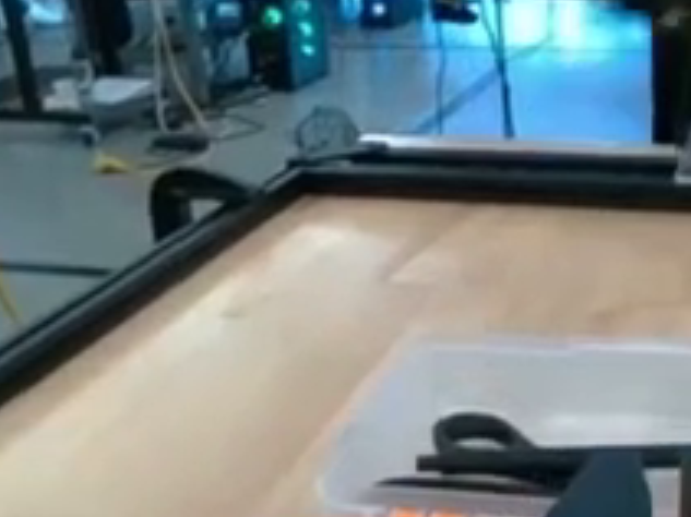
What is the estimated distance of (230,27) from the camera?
4.713 meters

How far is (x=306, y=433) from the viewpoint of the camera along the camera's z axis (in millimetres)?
479

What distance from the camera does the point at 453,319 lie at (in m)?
0.580

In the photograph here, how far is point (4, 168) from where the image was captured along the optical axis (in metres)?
4.171

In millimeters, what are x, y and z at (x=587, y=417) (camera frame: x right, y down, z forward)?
(103, 67, 438)

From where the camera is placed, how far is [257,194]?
2.550 ft

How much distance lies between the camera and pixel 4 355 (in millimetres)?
560

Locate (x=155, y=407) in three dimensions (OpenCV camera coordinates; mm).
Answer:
(-85, 70, 520)

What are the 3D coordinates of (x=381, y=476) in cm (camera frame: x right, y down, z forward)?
(1.6, 8.8, 43.0)

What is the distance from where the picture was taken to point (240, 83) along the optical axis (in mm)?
4757

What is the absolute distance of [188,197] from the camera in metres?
0.788

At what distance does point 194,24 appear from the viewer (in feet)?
14.175
